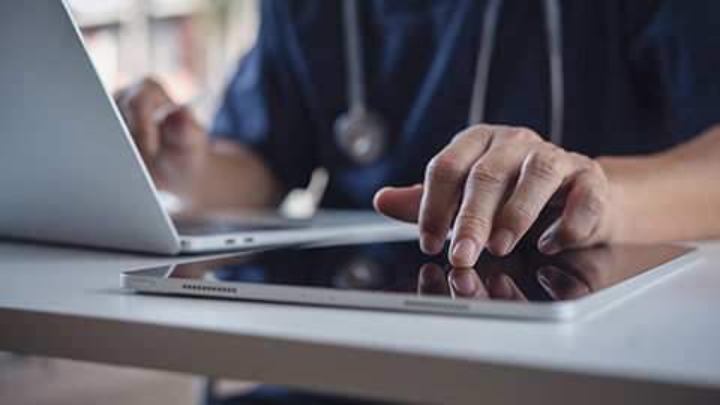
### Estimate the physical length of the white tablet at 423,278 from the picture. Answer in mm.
231 millimetres

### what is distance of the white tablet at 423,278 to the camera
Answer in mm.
419 millimetres

